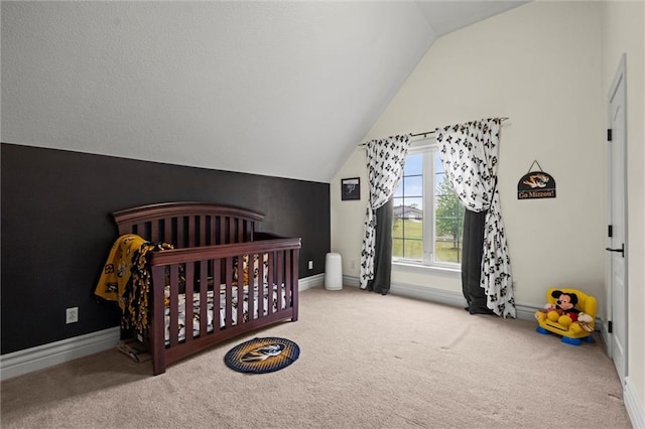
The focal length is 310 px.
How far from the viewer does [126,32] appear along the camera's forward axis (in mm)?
1885

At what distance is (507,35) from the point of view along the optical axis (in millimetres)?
3125

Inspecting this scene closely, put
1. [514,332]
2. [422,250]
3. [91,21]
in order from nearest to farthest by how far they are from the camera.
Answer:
[91,21]
[514,332]
[422,250]

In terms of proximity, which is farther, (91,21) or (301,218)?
(301,218)

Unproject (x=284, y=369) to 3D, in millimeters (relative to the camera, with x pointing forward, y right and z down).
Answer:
(2094, -259, 1060)

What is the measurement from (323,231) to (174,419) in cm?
318

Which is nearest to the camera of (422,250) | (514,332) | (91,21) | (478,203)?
(91,21)

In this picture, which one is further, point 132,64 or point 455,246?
point 455,246

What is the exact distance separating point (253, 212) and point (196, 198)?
69cm

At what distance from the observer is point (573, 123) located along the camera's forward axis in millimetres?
2742

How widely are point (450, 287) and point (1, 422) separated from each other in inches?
146

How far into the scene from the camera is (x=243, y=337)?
103 inches

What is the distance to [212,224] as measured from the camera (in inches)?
122

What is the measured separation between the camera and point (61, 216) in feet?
7.29

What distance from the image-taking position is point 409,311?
3.27 metres

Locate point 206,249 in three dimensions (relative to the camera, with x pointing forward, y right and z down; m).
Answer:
(2.31, -0.88, 0.26)

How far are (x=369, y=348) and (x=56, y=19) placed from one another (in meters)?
2.90

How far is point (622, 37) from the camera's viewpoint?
6.11ft

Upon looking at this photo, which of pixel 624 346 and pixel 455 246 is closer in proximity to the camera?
pixel 624 346

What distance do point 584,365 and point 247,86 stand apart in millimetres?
3313

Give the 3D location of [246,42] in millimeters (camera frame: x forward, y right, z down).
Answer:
(2332, -581, -1311)

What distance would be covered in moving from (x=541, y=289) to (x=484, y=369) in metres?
1.36

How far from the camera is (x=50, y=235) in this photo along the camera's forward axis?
218 cm
